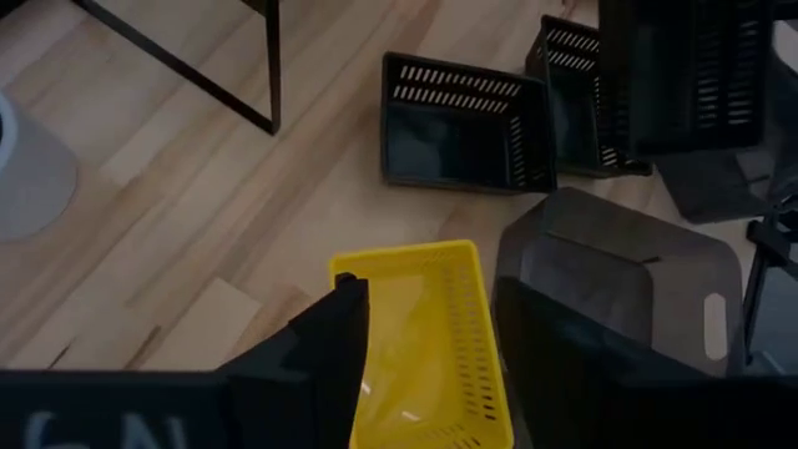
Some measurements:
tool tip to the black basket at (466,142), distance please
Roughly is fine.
~31 cm

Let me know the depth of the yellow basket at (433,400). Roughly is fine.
~33 cm

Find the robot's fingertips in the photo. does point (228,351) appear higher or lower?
lower

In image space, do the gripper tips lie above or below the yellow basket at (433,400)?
above

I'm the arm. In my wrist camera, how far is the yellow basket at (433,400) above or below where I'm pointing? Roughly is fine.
19 cm down

